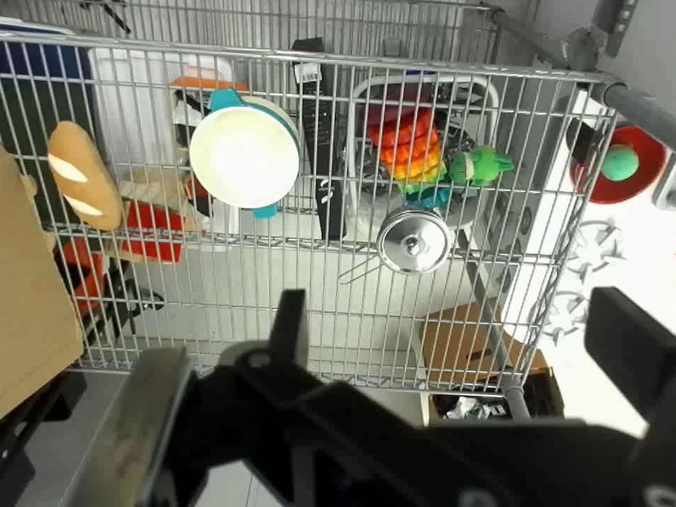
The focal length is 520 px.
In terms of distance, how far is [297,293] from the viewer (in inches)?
6.03

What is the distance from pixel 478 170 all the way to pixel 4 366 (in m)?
0.82

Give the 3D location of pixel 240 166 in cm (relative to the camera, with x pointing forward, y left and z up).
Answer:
(60.4, 11.2, 10.1)

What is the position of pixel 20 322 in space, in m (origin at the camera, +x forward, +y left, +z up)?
(0.737, 0.441, -0.096)

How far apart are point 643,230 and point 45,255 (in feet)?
3.48

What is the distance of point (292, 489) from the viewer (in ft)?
0.33

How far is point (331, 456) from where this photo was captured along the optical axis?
88 mm

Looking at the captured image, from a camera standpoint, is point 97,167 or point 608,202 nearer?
point 97,167

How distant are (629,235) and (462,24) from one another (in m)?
0.60

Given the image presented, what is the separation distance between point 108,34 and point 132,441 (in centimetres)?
142.1

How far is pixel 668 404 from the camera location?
9.0 centimetres

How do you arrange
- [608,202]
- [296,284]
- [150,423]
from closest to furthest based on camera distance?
[150,423]
[608,202]
[296,284]

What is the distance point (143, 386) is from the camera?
0.10 meters

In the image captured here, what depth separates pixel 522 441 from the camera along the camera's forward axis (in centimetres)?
9.1

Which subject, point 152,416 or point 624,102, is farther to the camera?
point 624,102

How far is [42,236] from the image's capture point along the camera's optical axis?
2.501ft

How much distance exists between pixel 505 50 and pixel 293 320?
40.89 inches

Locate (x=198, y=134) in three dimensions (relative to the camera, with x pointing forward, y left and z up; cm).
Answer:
(59.7, 15.8, 13.6)

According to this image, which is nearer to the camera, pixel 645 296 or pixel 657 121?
pixel 657 121

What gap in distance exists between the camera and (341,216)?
1.11 meters

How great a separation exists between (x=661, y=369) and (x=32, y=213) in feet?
2.64

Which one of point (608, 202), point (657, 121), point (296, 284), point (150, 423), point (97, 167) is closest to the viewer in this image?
point (150, 423)

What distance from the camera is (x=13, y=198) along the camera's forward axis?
0.71m
